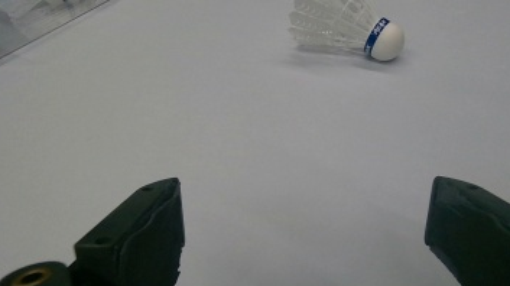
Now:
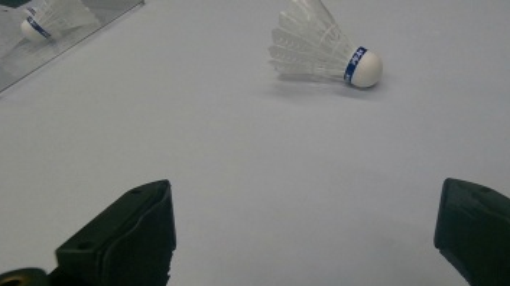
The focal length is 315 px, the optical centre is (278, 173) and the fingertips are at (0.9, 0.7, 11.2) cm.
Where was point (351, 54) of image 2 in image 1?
[374, 24]
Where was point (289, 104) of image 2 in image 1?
[306, 74]
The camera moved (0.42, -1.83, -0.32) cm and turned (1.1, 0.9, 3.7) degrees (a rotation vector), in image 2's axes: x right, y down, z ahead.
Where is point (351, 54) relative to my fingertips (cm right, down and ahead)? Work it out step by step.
Same point in image 1: (374, 24)
Lens distortion: small
Without the rotation = (374, 24) rotated by (-1.1, -0.9, -3.7) degrees = (358, 26)
Disparity in y = 26 - 54 = -28 px
Pixels from centre = 26 - 173 = -147 px
Depth = (focal length × move down - pixels from centre × move ahead) / disparity = (315 × (-1.83) - (-147) × (-0.32)) / (-28) = (-576.45 - 47.04) / (-28) = -623.49 / (-28) = 22.3 cm
Right of the camera = (x - centre x) × depth / focal length = (351 - 278) × 22.3 / 315 = 5.2 cm
Down from the camera = (y - centre y) × depth / focal length = (54 - 173) × 22.3 / 315 = -8.4 cm
Offset = (right, down, depth) - fingertips = (5.2, -8.4, 22.3) - (0.9, 0.7, 11.2) = (4.3, -9.1, 11.1) cm
Between the fingers? no
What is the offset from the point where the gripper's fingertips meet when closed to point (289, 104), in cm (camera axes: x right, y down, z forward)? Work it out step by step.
Same point in image 1: (306, 74)
Lens distortion: small
Without the rotation = (306, 74) rotated by (-1.1, -0.9, -3.7) degrees = (295, 79)
Disparity in y = 79 - 104 = -25 px
Pixels from centre = 79 - 173 = -94 px
Depth = (focal length × move down - pixels from centre × move ahead) / disparity = (315 × (-1.83) - (-94) × (-0.32)) / (-25) = (-576.45 - 30.08) / (-25) = -606.53 / (-25) = 24.3 cm
Right of the camera = (x - centre x) × depth / focal length = (289 - 278) × 24.3 / 315 = 0.8 cm
Down from the camera = (y - centre y) × depth / focal length = (104 - 173) × 24.3 / 315 = -5.3 cm
Offset = (right, down, depth) - fingertips = (0.8, -5.3, 24.3) - (0.9, 0.7, 11.2) = (-0.1, -6.0, 13.1) cm
Between the fingers? no
